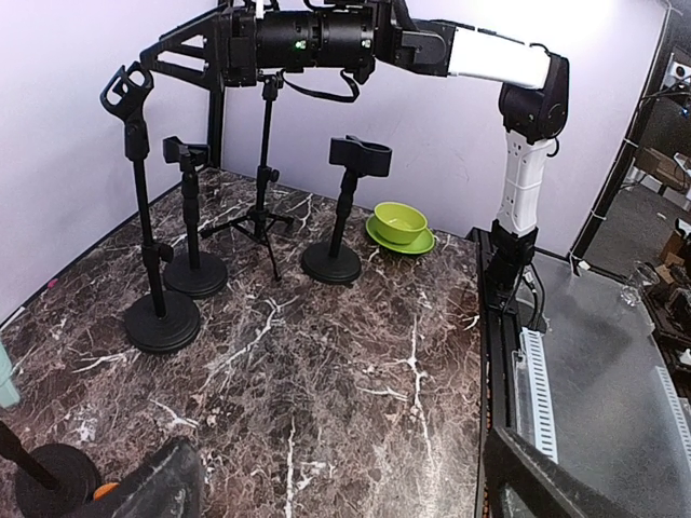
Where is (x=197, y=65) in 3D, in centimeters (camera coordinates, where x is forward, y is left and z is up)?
(75.2, 33.0, 46.2)

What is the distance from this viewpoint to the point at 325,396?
17.78 inches

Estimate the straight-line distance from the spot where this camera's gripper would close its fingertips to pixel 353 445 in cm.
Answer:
35.1

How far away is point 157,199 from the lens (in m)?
0.78

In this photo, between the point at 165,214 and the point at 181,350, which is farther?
the point at 165,214

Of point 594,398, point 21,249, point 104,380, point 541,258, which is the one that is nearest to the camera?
point 104,380

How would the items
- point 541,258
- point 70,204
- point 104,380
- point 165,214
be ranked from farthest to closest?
point 541,258, point 165,214, point 70,204, point 104,380

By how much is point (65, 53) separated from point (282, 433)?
628 mm

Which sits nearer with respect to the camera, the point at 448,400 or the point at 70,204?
the point at 448,400

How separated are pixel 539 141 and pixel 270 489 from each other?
57.3 centimetres

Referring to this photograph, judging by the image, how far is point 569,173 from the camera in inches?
29.31

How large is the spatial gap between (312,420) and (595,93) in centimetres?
85.2

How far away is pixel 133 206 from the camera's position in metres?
0.71

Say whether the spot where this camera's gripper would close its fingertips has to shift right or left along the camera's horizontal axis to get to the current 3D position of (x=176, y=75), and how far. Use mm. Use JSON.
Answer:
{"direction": "left", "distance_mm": 136}

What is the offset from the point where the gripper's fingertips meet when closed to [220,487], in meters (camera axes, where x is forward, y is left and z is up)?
(0.238, 0.126, -0.187)

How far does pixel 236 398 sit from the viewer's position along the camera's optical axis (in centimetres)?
42.5

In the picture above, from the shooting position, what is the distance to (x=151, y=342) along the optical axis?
0.45 metres

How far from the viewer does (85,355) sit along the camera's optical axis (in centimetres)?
41.6

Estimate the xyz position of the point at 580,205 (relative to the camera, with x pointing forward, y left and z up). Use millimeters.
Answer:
(776, -604, 137)

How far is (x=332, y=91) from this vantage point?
2.673 feet

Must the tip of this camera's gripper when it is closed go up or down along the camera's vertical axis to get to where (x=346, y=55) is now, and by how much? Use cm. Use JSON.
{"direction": "up", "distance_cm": 23.6}

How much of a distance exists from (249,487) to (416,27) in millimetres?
489

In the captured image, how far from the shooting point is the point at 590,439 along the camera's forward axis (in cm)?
42.8

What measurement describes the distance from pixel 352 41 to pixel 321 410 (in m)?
0.41

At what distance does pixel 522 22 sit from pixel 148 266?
82.5 centimetres

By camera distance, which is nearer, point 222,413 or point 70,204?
point 222,413

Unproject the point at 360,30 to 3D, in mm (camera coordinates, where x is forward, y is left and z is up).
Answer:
(284, -21, 203)
